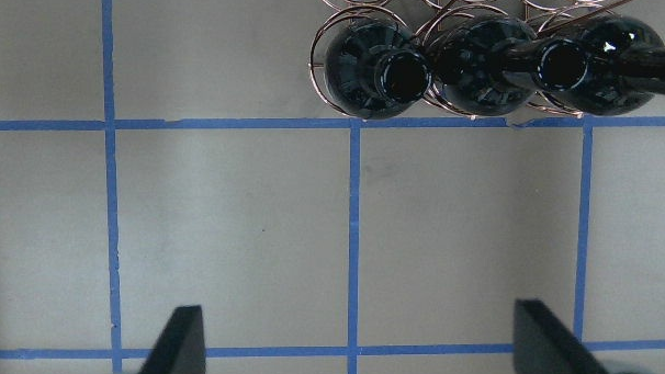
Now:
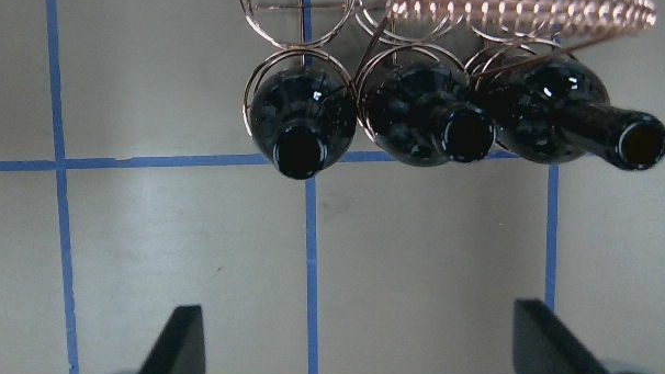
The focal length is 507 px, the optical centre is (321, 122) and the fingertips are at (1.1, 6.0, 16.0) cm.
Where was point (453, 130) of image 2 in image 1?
[549, 58]
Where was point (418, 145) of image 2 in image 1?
[490, 89]
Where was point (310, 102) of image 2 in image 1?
[388, 46]
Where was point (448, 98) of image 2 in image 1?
[521, 42]
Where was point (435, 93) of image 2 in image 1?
[506, 40]
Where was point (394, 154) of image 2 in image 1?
[461, 103]
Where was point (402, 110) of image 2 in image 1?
[473, 59]
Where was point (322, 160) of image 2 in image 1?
[425, 85]
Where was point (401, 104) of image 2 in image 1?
[471, 55]
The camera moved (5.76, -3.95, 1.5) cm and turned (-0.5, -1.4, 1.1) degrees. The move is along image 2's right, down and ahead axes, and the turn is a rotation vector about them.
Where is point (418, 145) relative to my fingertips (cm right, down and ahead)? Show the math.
Match in image 1: (490, 89)
Lens distortion: small
With the camera's turn undone = (490, 89) rotated by (0.5, 1.4, -1.1) degrees = (503, 81)
Shift in x = 503 - 418 = 85 px
Pixels from centre = 503 - 321 = 182 px
Depth = (focal length * move right - pixels from centre * move ahead) / shift = (507 * 5.76 - 182 * 1.5) / 85 = (2920.32 - 273) / 85 = 2647.32 / 85 = 31.1 cm
Right of the camera = (x - centre x) * depth / focal length = (418 - 321) * 31.1 / 507 = 6.0 cm
Down from the camera = (y - centre y) * depth / focal length = (145 - 122) * 31.1 / 507 = 1.4 cm
Offset = (right, down, depth) - fingertips = (6.0, 1.4, 31.1) - (1.1, 6.0, 16.0) = (4.9, -4.6, 15.1) cm
Between the fingers? no
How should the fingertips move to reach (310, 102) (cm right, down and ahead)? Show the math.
Match in image 1: (388, 46)
Lens distortion: small
With the camera's turn undone = (388, 46) rotated by (0.5, 1.4, -1.1) degrees = (399, 40)
Shift in x = 399 - 310 = 89 px
Pixels from centre = 399 - 321 = 78 px
Depth = (focal length * move right - pixels from centre * move ahead) / shift = (507 * 5.76 - 78 * 1.5) / 89 = (2920.32 - 117) / 89 = 2803.32 / 89 = 31.5 cm
Right of the camera = (x - centre x) * depth / focal length = (310 - 321) * 31.5 / 507 = -0.7 cm
Down from the camera = (y - centre y) * depth / focal length = (102 - 122) * 31.5 / 507 = -1.2 cm
Offset = (right, down, depth) - fingertips = (-0.7, -1.2, 31.5) - (1.1, 6.0, 16.0) = (-1.8, -7.2, 15.5) cm
Between the fingers? no
